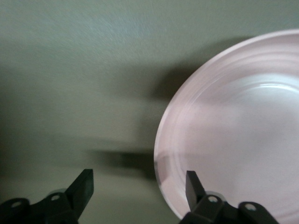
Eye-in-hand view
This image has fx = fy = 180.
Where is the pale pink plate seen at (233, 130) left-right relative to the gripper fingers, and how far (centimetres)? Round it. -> Right by 9 centimetres.
